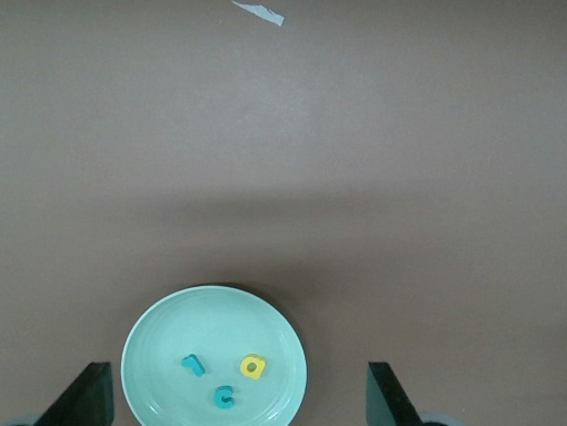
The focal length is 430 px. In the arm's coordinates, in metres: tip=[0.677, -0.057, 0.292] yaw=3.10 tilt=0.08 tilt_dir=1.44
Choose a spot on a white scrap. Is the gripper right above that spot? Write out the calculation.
White scrap: pixel (259, 12)
Going straight down, the gripper lands at: (260, 219)
Error right in the picture: about 0.002 m
Error up in the picture: about 0.210 m
Picture right, in the arm's axes = (cos(yaw), sin(yaw)) = (cos(3.10), sin(3.10)) = (-0.999, 0.042)
Picture up, in the arm's axes = (-sin(yaw), cos(yaw)) = (-0.042, -0.999)
Move = error right * picture right + error up * picture up = 0.002 * (-0.999, 0.042) + 0.210 * (-0.042, -0.999) = (-0.011, -0.210) m
Target = tip + move = (0.677, -0.057) + (-0.011, -0.210) = (0.666, -0.267) m
Distance to move = sqrt((-0.011)^2 + (-0.210)^2) = 0.210 m
Lined up (within 0.02 m)? 0.210 >= 0.02, so no
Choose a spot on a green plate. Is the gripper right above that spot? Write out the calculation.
Green plate: pixel (159, 387)
Going straight down, the gripper lands at: (260, 219)
Error right in the picture: about -0.116 m
Error up in the picture: about -0.187 m
Picture right, in the arm's axes = (cos(yaw), sin(yaw)) = (cos(3.10), sin(3.10)) = (-0.999, 0.042)
Picture up, in the arm's axes = (-sin(yaw), cos(yaw)) = (-0.042, -0.999)
Move = error right * picture right + error up * picture up = -0.116 * (-0.999, 0.042) + (-0.187) * (-0.042, -0.999) = (0.124, 0.182) m
Target = tip + move = (0.677, -0.057) + (0.124, 0.182) = (0.801, 0.125) m
Distance to move = sqrt(0.124^2 + 0.182^2) = 0.220 m
Lined up (within 0.02 m)? 0.220 >= 0.02, so no
